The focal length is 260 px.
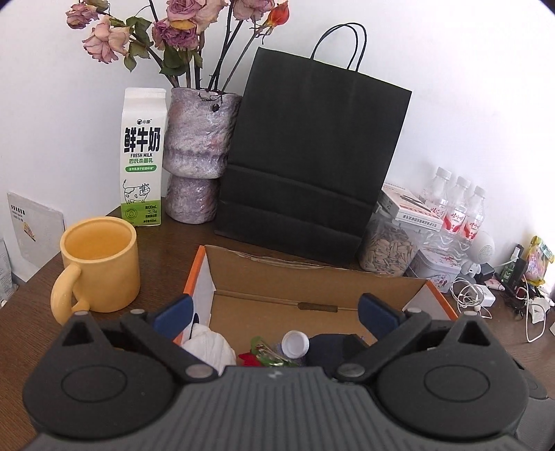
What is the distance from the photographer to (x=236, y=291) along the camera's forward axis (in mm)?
327

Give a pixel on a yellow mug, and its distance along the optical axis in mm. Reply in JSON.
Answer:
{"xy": [101, 264], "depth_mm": 214}

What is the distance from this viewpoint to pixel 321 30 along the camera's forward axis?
15.01 inches

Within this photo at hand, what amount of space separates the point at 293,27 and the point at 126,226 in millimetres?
454

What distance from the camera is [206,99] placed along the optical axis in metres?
0.349

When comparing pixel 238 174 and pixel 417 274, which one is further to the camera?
pixel 417 274

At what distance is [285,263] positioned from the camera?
31.1 cm

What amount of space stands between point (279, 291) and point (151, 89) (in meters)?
0.370

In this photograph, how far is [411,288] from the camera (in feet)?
1.145

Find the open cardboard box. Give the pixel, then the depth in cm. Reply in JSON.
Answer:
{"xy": [312, 278], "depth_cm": 32.3}

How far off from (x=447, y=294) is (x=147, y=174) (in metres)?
0.623

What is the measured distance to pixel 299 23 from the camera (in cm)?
37.9

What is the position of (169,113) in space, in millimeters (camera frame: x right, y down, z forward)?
(-176, -195, 372)

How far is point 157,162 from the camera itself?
0.378 m

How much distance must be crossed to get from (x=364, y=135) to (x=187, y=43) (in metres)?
0.295

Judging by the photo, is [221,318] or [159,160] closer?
[221,318]

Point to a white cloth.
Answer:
(208, 347)

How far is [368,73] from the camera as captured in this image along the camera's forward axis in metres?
0.412

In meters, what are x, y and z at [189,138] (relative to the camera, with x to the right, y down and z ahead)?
(-0.137, -0.149, 0.379)

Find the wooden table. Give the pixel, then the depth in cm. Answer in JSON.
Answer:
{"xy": [160, 239], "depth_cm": 40.3}

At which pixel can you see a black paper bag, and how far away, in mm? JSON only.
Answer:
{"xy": [312, 156], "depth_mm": 396}

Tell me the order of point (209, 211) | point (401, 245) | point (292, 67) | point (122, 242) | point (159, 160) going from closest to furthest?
point (122, 242)
point (292, 67)
point (159, 160)
point (401, 245)
point (209, 211)

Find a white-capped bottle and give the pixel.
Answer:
(295,343)
